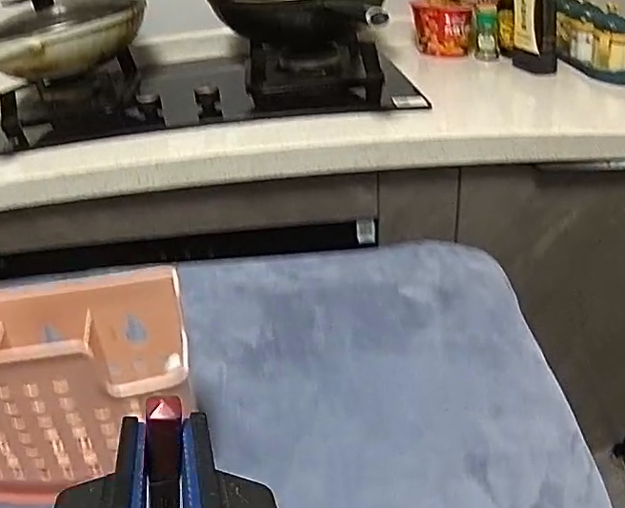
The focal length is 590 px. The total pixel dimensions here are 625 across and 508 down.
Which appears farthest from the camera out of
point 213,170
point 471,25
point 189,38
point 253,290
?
point 189,38

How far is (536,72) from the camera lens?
103.4 cm

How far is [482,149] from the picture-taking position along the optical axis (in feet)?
2.567

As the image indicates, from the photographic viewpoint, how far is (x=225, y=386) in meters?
0.474

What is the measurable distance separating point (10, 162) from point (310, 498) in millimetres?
683

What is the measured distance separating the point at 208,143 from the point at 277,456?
1.609 feet

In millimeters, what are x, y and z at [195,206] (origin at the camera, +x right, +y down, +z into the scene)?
(-159, -66, 798)

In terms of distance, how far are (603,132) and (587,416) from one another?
629 millimetres

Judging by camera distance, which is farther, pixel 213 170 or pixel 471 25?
pixel 471 25

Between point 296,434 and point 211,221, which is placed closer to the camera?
point 296,434

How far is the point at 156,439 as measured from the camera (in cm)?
10.5

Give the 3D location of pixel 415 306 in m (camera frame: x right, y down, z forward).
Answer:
(0.099, 0.048, 0.556)

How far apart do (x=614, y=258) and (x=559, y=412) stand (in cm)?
58.4

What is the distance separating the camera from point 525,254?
892mm

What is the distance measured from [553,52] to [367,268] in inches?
27.35

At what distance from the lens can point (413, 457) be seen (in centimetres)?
41.1

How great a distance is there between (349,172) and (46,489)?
1.852 ft

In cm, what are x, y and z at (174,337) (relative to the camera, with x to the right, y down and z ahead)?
(-9.0, 5.5, 37.7)

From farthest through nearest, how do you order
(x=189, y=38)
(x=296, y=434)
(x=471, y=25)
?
(x=189, y=38)
(x=471, y=25)
(x=296, y=434)

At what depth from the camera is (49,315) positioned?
0.362 meters

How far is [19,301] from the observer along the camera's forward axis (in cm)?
35.4

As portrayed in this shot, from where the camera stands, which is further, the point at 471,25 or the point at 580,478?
the point at 471,25

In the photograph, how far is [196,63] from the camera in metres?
1.177
